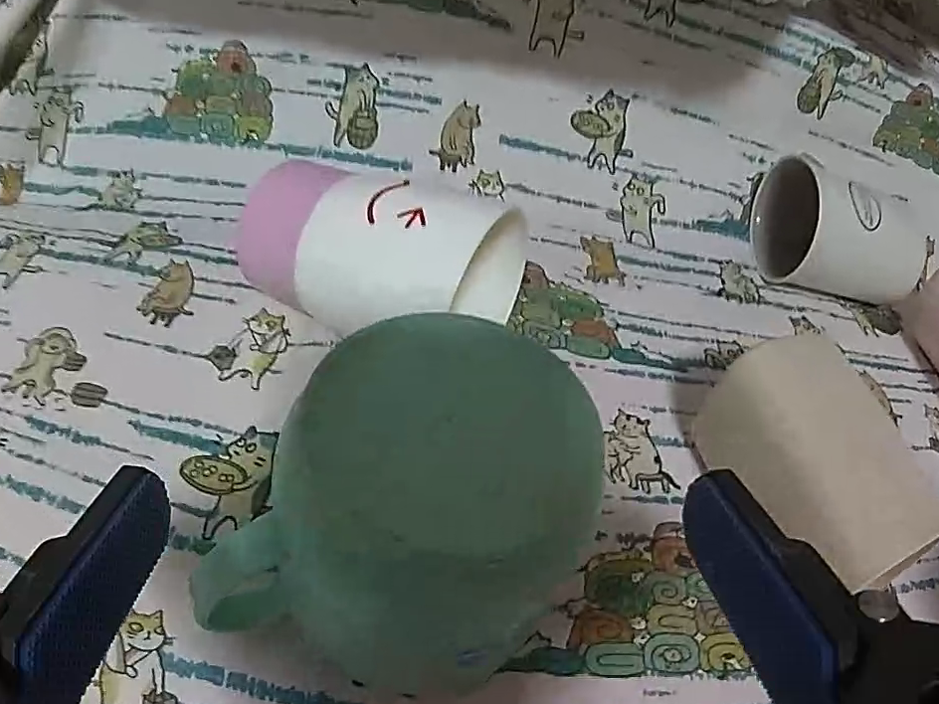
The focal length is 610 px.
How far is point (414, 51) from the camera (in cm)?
35.1
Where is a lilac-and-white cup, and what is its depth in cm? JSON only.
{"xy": [350, 248], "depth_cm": 22.5}
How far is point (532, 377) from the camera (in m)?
0.15
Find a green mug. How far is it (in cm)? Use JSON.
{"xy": [438, 454], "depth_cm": 12.9}
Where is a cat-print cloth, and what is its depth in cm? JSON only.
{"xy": [57, 319], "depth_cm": 25.8}
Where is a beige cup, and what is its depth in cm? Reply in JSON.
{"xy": [792, 419], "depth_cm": 18.6}
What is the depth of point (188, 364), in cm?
25.2
